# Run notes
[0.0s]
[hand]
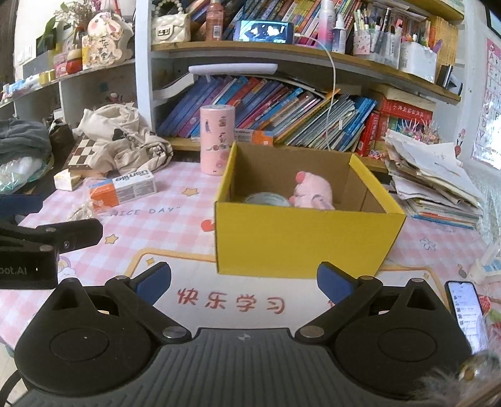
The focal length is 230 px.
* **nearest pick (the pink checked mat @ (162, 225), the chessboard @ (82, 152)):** pink checked mat
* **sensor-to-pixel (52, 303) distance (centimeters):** 5.6
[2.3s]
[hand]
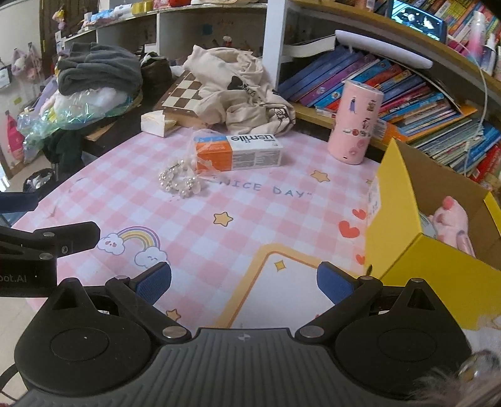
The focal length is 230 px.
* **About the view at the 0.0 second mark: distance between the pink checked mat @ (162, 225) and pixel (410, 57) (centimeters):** 72.5
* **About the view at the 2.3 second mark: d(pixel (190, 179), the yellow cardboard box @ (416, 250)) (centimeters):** 30.8
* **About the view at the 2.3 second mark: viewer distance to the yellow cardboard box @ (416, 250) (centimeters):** 16.0
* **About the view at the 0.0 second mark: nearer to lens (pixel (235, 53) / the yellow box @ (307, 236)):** yellow box @ (307, 236)
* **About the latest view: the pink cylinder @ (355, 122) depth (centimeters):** 39.1
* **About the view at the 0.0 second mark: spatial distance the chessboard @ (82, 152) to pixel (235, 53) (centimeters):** 52.2
